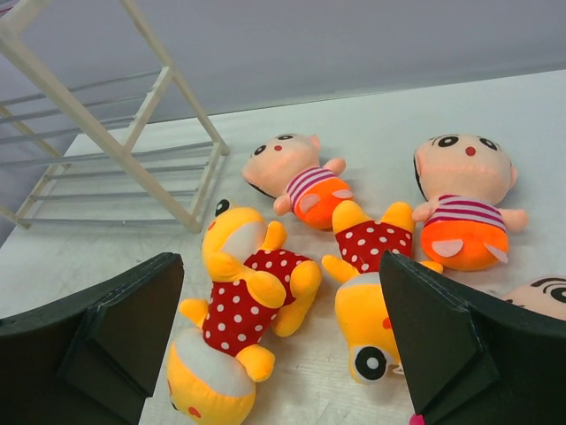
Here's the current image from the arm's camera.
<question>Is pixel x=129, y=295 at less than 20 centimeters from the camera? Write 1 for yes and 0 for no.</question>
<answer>1</answer>
